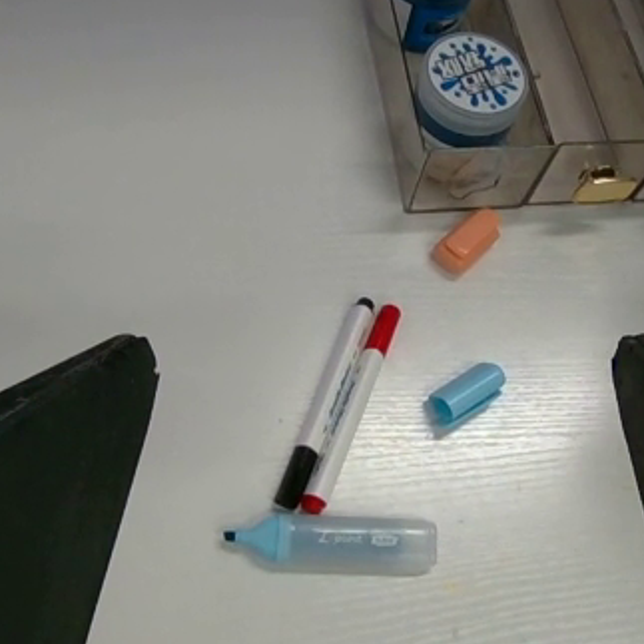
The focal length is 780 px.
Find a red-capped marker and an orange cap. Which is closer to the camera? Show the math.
Red-capped marker: at (316, 497), depth: about 38.0 cm
Orange cap: at (461, 248), depth: about 46.0 cm
Comparison: 38.0 < 46.0
Closer to the camera: red-capped marker
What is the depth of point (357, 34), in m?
0.548
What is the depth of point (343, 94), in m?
0.518
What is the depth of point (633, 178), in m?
0.494
